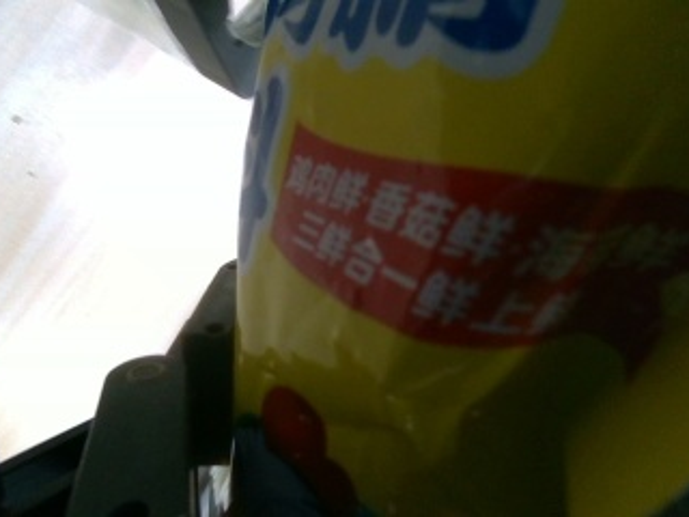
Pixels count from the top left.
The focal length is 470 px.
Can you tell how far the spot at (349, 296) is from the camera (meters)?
0.06 meters, roughly.

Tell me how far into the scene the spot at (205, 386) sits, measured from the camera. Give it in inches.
Somewhere near 3 inches.

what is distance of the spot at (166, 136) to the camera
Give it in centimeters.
I'd say 24 centimeters.

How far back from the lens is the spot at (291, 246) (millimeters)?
I'd say 62 millimeters.

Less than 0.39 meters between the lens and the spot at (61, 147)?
yes

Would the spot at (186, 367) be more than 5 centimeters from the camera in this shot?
yes

